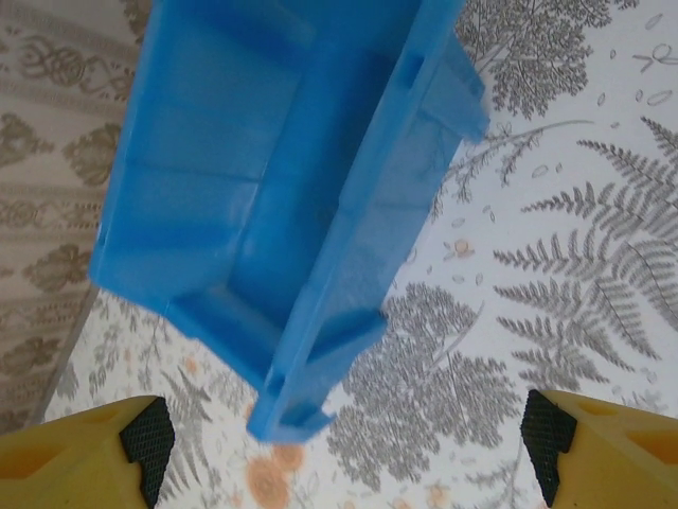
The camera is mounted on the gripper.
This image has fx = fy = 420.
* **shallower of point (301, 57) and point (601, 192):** Point (601, 192).
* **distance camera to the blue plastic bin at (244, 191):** 0.30 metres.
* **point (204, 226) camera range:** 0.29 metres.
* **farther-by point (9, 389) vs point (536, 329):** 0.28 metres.
